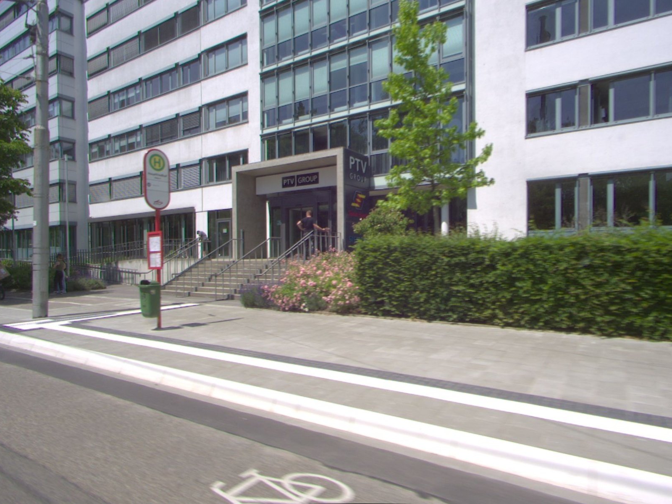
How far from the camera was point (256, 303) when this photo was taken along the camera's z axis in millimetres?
11556

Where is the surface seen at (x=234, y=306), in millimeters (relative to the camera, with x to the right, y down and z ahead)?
(-2871, 1500, 11909)

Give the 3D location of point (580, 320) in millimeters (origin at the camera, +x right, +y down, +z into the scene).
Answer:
(4332, 1163, 7059)

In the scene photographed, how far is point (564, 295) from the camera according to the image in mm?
7167

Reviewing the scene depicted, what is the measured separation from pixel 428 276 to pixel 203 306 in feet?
22.3

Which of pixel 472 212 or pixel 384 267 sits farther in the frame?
pixel 472 212

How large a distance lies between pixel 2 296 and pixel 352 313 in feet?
49.0

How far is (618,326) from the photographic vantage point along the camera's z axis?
676 centimetres

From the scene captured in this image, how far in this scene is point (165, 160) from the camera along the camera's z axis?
8.84 meters

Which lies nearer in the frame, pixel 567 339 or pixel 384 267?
pixel 567 339

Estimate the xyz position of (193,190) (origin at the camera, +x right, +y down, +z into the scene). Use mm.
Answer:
(-8778, -3624, 26108)

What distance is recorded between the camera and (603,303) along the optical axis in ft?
22.3

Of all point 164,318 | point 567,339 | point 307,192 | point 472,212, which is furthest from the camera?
point 307,192

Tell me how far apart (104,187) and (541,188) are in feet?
99.5

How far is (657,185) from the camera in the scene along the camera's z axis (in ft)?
50.1

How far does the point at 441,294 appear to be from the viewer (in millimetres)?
8529

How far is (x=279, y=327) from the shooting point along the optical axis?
331 inches

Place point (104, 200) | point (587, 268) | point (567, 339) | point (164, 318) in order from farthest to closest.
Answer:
point (104, 200), point (164, 318), point (587, 268), point (567, 339)

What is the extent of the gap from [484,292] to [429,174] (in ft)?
11.8

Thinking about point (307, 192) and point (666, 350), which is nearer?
point (666, 350)

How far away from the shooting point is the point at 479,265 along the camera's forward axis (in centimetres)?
822

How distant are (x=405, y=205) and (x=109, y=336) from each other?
6670 millimetres

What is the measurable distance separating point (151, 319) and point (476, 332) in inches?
290
